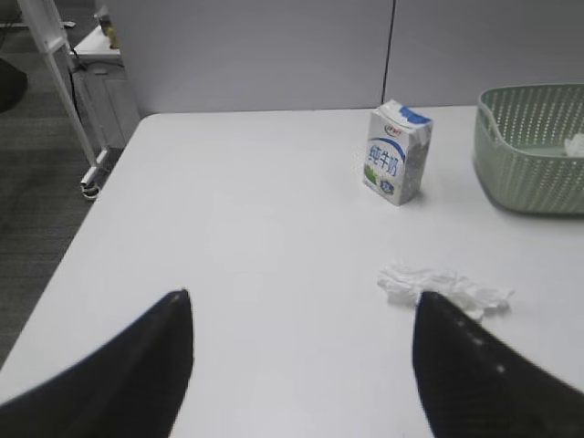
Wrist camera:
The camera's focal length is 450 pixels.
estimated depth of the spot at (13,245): 59.8 inches
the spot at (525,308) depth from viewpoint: 16.9 inches
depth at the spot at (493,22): 24.7 inches
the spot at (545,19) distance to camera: 24.5 inches
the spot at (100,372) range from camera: 3.1 inches
